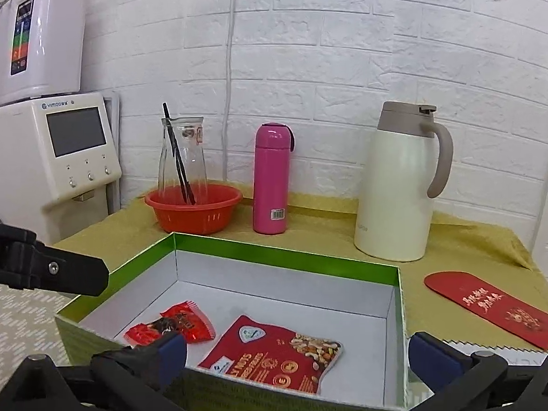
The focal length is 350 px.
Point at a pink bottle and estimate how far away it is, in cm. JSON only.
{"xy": [270, 177], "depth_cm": 61.0}
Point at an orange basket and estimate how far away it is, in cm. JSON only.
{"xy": [191, 211], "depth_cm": 56.5}
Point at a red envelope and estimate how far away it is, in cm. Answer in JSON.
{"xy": [493, 309], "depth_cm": 42.7}
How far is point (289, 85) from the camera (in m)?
0.626
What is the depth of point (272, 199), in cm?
62.3
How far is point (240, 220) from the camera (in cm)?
69.5
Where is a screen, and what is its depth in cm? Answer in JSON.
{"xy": [69, 149], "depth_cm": 59.5}
